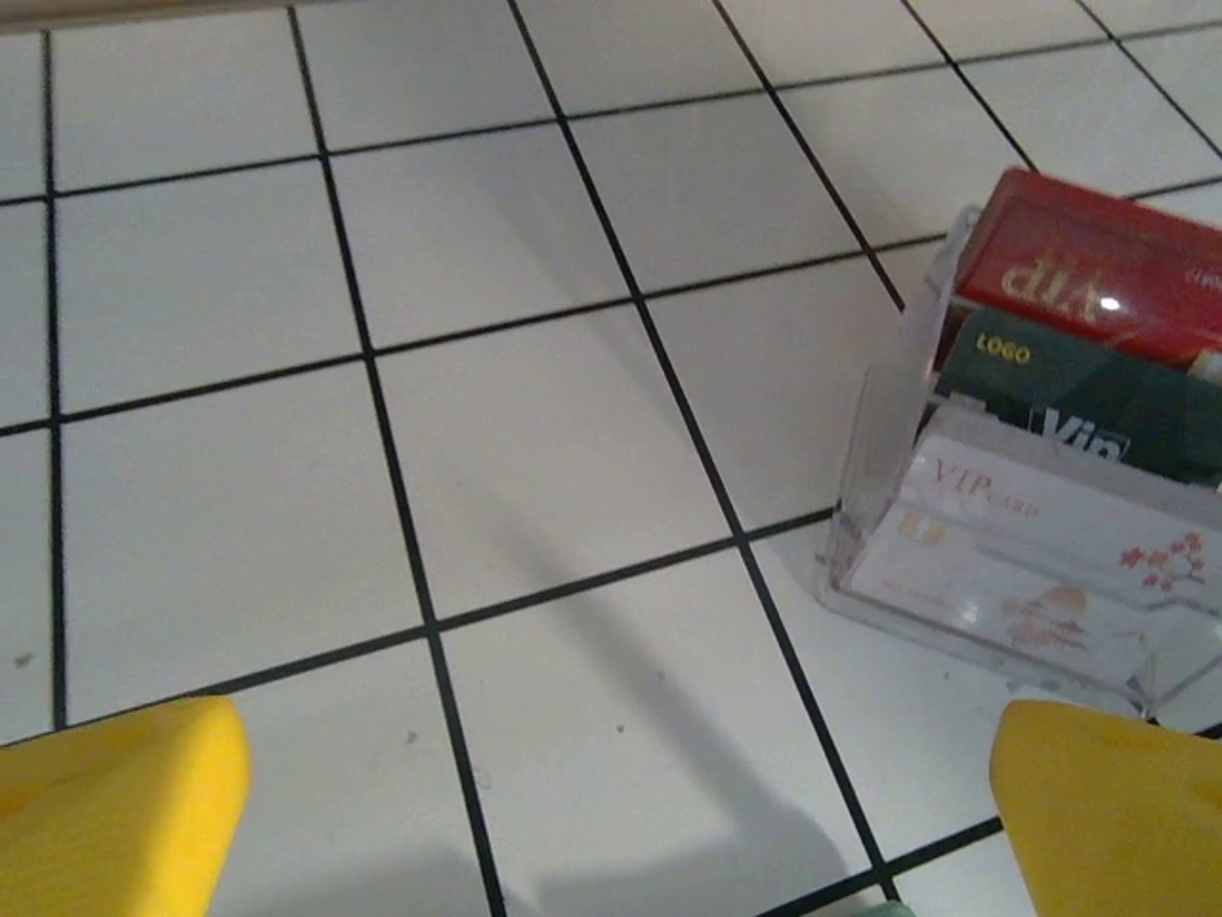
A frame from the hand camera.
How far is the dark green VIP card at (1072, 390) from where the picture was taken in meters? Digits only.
0.215

